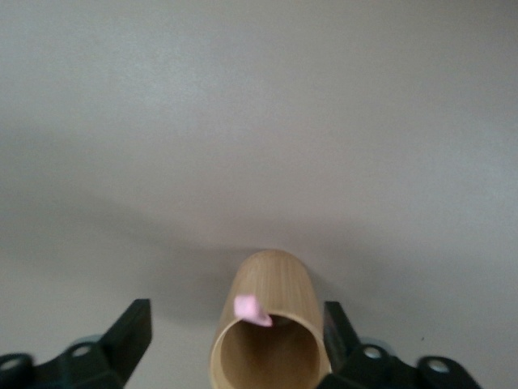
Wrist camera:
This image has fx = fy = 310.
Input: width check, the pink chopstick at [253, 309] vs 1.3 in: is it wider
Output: no
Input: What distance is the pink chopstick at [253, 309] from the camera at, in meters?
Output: 0.195
